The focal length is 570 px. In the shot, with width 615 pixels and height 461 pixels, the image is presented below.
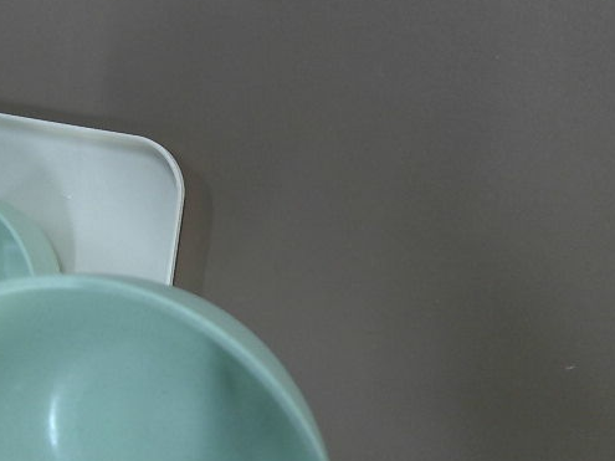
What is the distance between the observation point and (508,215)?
31.7cm

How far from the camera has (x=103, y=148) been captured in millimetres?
369

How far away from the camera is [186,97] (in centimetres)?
35.4

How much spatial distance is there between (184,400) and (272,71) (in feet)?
0.683

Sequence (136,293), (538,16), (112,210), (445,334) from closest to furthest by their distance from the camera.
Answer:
1. (136,293)
2. (538,16)
3. (445,334)
4. (112,210)

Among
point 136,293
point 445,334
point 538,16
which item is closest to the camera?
point 136,293

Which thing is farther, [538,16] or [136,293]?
[538,16]

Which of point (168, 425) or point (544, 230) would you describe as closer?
point (168, 425)

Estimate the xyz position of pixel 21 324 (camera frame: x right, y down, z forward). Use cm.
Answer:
(-9.4, 3.1, 18.6)

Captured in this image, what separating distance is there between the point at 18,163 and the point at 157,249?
0.391 feet

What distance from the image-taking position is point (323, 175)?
33.9cm

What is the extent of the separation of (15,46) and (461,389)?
0.361m

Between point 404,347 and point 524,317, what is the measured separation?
0.223ft

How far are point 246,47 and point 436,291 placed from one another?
0.182 metres

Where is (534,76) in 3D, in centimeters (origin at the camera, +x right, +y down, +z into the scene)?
(12.0, -8.2, 30.7)

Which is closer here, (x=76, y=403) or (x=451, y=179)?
(x=76, y=403)

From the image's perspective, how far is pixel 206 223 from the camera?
0.359 meters

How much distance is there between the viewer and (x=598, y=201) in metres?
0.306

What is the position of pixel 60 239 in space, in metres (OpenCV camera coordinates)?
(-0.167, 0.006, 0.383)

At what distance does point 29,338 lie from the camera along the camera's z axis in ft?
0.622

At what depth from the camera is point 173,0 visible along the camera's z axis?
1.148ft

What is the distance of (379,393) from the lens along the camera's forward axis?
34.4 cm

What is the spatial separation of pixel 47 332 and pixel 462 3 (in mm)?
262
